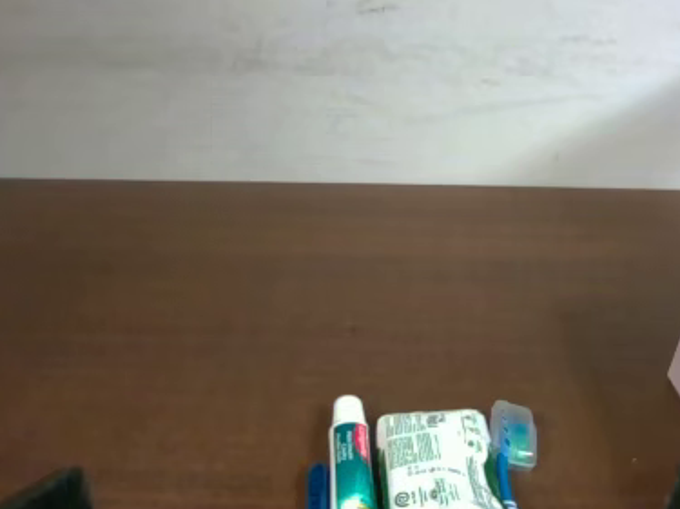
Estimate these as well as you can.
The toothpaste tube seen at (354, 479) is the destination. Which way should the toothbrush seen at (512, 419) be pushed: left or right?
left
Would the fingertips undershoot the level of the toothbrush seen at (512, 419) were the gripper moved 10 inches forward along its axis? Reply YES or NO.
NO
